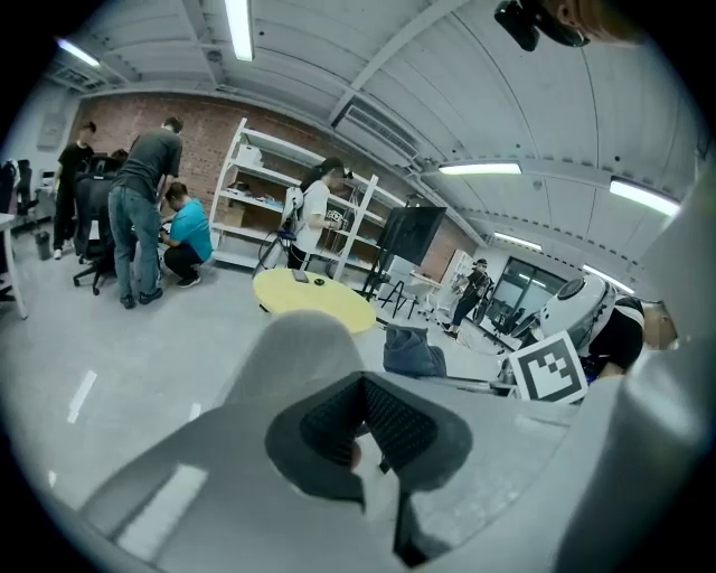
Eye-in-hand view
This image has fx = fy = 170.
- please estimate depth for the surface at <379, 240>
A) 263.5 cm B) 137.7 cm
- A
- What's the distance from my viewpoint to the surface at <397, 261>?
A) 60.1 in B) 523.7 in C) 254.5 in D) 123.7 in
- D
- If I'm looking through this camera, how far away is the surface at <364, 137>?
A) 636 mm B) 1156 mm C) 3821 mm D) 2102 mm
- D
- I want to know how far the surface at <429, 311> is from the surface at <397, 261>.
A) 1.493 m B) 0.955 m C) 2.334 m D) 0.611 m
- A
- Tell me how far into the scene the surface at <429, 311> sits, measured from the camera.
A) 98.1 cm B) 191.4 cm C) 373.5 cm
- C
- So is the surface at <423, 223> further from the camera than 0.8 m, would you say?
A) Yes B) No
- A
